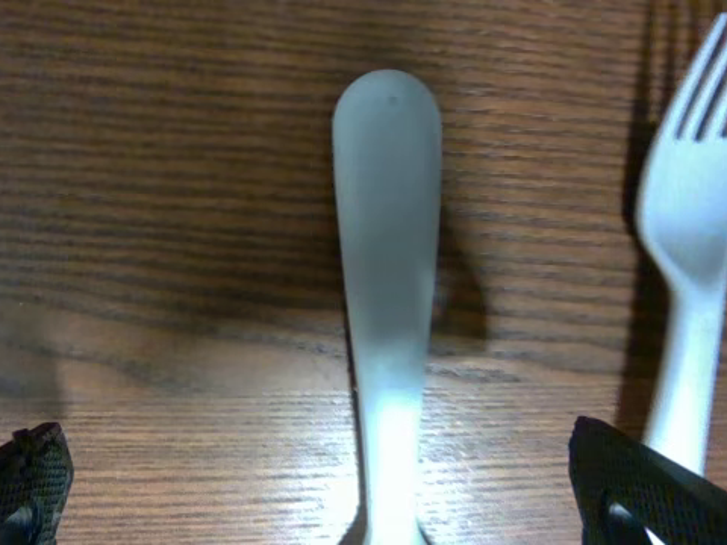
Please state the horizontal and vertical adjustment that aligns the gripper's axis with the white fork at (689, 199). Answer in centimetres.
Go 8.7 cm right and 4.0 cm up.
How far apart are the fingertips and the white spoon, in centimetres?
My estimate: 6.7 cm.
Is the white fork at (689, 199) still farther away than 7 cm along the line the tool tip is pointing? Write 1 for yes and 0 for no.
0
